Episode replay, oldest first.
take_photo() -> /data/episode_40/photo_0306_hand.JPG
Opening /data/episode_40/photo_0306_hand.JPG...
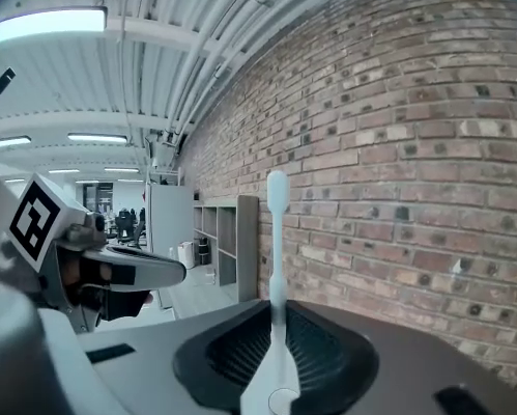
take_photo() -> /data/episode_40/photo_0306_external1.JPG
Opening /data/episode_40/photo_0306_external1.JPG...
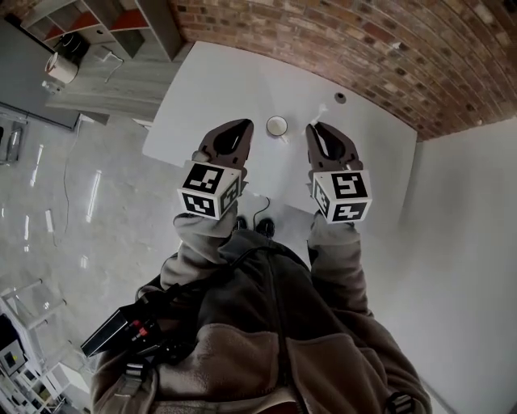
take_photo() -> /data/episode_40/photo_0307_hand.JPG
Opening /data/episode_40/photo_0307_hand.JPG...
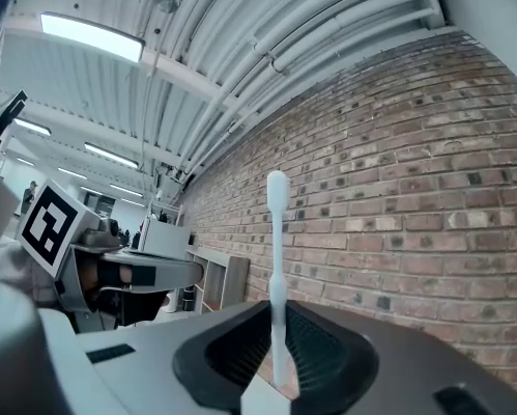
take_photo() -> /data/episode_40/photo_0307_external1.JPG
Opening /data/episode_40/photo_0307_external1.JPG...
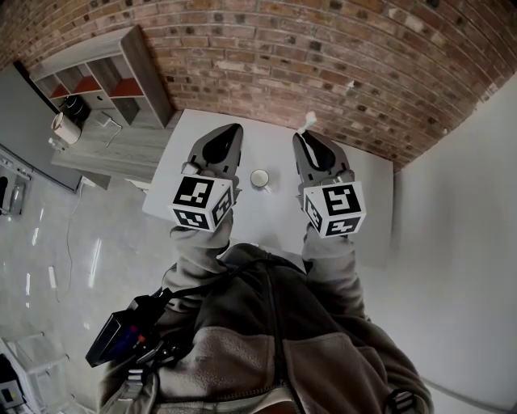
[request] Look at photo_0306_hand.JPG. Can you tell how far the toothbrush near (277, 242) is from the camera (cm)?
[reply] 11.0 cm.
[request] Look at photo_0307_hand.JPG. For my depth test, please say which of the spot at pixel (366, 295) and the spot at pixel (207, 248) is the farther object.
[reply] The spot at pixel (207, 248).
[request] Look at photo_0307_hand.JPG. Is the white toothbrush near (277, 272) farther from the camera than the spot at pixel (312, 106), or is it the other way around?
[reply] The spot at pixel (312, 106).
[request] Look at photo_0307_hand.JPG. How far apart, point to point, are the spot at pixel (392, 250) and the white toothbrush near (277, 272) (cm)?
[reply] 43.5 cm.
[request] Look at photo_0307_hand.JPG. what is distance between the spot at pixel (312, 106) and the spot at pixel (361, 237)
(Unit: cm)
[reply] 85.2 cm.
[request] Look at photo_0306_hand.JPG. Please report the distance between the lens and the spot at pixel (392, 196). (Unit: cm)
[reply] 34.8 cm.
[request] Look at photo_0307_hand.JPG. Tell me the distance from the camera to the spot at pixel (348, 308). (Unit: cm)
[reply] 37.3 cm.
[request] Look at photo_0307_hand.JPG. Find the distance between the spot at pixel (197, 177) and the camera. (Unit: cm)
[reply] 289.4 cm.
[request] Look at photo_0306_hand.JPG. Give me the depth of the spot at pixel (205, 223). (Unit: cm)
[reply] 121.6 cm.
